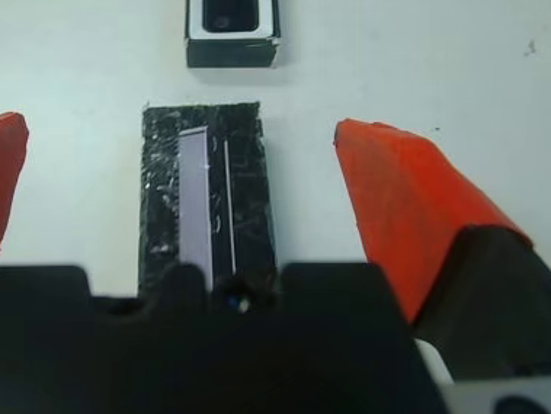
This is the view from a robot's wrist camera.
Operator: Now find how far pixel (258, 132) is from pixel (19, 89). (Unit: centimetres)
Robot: Just about 13.9 cm.
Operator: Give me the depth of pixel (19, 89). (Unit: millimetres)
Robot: Maybe 215 mm.
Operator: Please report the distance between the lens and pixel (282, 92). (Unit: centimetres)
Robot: Roughly 22.9 cm from the viewpoint.
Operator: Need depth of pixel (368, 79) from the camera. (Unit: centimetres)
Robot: I'd estimate 23.7 cm.
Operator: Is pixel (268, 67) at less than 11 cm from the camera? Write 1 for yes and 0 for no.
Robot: 0
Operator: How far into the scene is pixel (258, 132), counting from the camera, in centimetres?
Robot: Around 18.9 cm.
